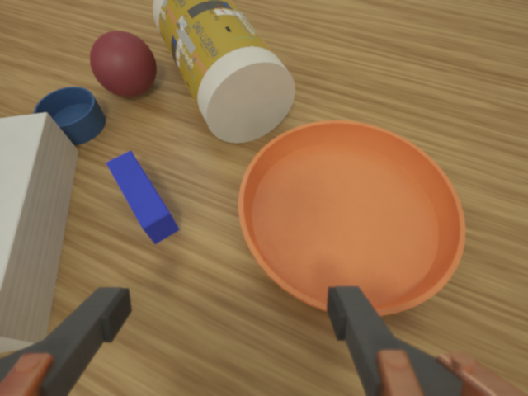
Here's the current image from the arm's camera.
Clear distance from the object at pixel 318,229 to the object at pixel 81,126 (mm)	112
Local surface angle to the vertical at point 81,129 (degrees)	1
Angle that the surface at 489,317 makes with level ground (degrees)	0
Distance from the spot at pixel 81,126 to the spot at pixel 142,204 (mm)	84
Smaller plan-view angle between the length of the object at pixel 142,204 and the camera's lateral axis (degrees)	55
